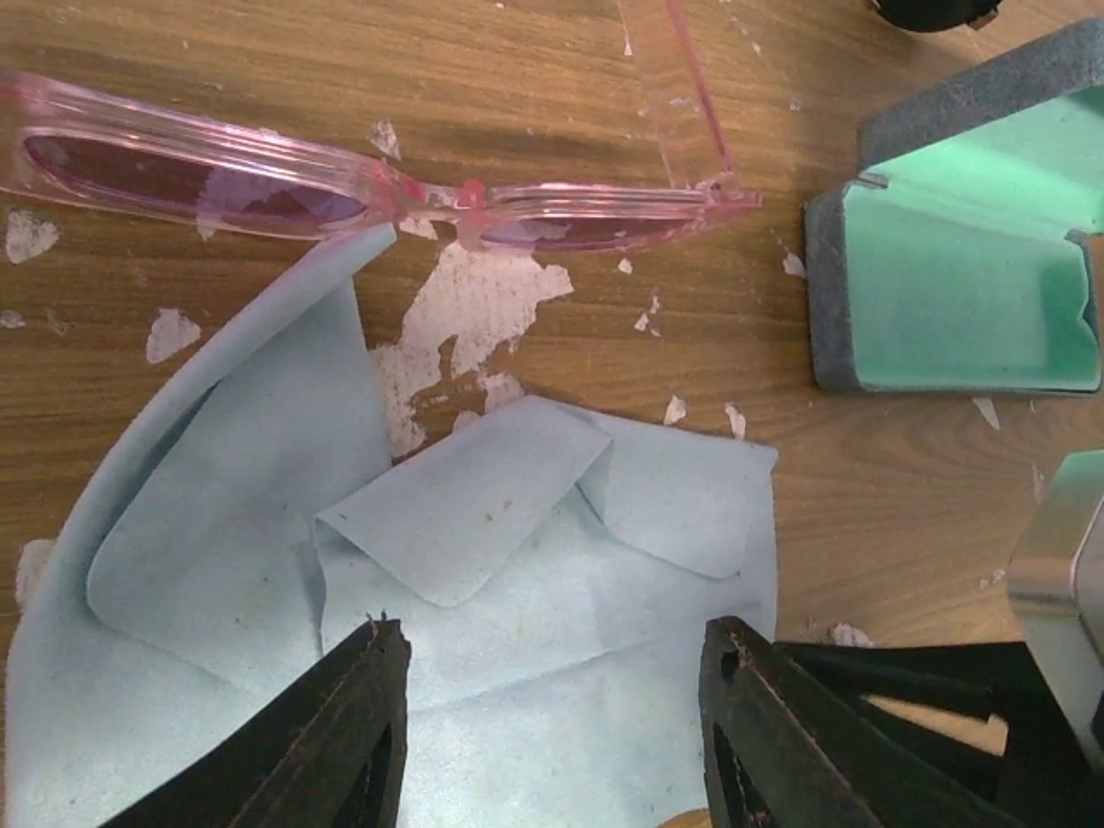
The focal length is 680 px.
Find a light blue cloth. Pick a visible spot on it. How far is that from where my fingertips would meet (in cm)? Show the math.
Where the fingertips would meet: pixel (554, 663), depth ≈ 9.5 cm
Light blue cloth: pixel (554, 552), depth ≈ 16.7 cm
Forward = object depth - fingertip depth = 16.7 - 9.5 = 7.2 cm
Right of the fingertips ≈ 0.0 cm
Down from the fingertips ≈ -0.2 cm
Distance = √(forward² + right² + down²) = √(7.2² + 0.0² + (-0.2)²) = 7.2 cm
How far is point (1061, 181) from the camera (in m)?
0.23
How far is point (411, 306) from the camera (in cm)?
15.3
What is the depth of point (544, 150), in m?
0.17
